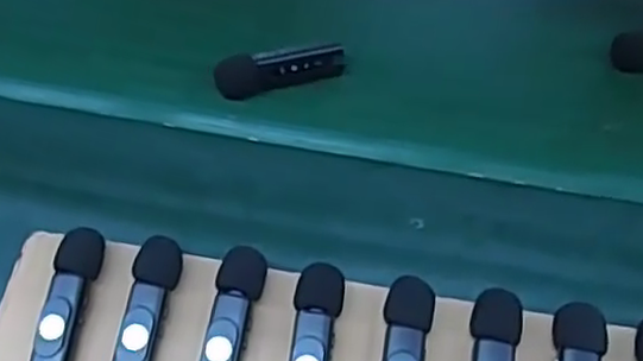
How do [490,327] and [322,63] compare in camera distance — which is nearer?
[490,327]

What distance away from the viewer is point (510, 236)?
1.150ft

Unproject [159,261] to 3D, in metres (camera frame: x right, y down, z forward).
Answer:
(-0.067, 0.034, 0.326)

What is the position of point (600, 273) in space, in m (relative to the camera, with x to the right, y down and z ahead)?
(0.116, 0.039, 0.340)

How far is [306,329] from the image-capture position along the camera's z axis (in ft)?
1.029

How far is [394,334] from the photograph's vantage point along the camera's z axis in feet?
1.027

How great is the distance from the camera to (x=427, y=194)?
0.367 metres

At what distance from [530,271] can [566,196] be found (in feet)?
0.167

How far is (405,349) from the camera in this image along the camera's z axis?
0.310 m

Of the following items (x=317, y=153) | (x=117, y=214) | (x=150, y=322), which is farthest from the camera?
(x=317, y=153)

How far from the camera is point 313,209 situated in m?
0.355

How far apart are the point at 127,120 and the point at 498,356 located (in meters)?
0.208

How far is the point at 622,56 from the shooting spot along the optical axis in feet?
1.335

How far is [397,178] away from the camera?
0.373 m

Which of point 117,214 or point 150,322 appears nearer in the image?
point 150,322

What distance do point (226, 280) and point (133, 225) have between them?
50 mm

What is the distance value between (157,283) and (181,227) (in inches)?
1.12

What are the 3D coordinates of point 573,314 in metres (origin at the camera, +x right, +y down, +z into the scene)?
(0.098, 0.052, 0.320)

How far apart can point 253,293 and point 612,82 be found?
0.710 feet

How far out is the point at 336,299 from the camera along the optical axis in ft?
1.055

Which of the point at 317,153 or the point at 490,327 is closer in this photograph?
the point at 490,327

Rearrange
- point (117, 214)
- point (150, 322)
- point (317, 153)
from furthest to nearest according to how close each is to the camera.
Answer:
point (317, 153)
point (117, 214)
point (150, 322)

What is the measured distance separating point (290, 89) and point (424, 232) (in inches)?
4.11
